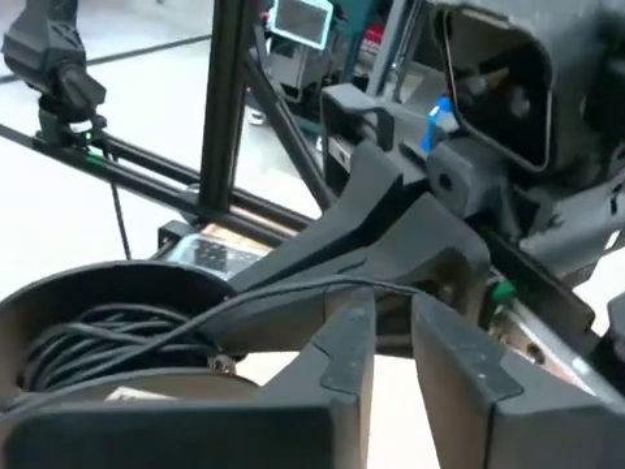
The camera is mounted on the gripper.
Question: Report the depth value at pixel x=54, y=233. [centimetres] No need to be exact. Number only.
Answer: 155

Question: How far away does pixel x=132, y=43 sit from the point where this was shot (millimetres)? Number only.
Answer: 3124

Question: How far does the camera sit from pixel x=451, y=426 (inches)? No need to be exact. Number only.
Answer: 3

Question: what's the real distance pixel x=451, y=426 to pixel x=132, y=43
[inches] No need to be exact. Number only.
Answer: 142

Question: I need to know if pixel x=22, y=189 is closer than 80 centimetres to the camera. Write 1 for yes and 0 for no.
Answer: 0

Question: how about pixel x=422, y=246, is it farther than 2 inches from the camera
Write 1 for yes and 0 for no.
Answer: 1

